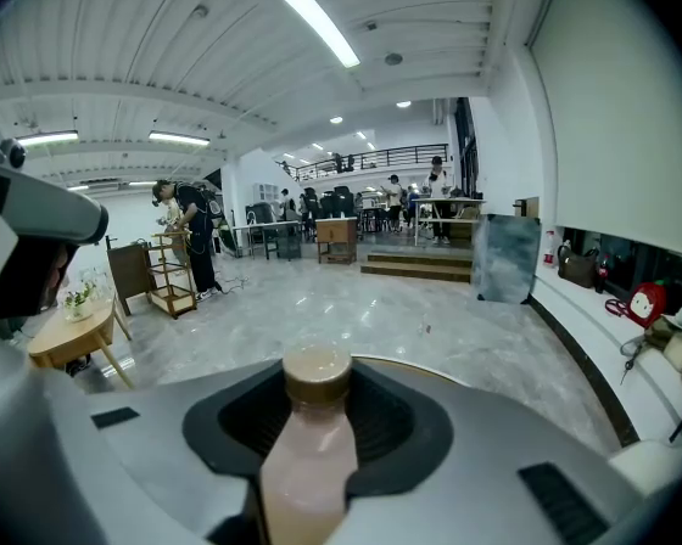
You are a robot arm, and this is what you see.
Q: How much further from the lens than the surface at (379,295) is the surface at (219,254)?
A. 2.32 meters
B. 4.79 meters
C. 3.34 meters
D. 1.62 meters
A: A
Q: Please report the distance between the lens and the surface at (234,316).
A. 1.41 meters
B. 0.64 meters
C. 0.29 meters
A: A
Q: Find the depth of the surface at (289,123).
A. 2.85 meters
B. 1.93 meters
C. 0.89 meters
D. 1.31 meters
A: A
